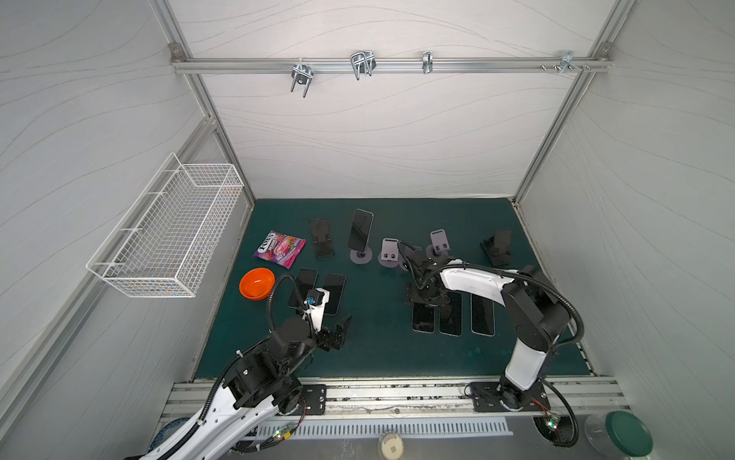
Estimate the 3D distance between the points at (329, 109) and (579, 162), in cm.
84.3
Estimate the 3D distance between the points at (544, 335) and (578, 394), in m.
0.492
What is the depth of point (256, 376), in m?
0.529
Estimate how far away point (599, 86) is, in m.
0.849
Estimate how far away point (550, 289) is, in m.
0.469
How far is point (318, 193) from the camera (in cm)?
123.1
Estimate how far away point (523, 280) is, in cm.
54.3
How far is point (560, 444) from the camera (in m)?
0.686
